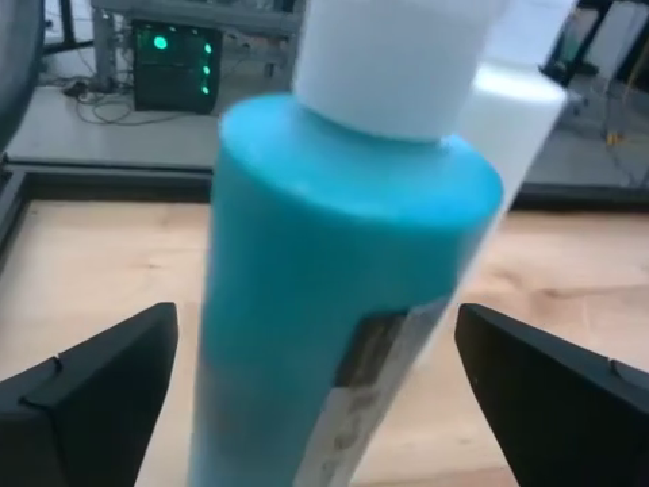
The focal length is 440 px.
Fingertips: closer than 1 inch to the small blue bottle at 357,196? no
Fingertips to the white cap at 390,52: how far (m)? 0.071 meters away.
